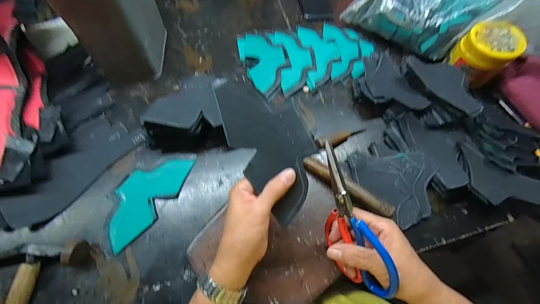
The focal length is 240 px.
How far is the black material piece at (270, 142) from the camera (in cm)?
28.4
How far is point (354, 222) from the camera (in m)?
0.271
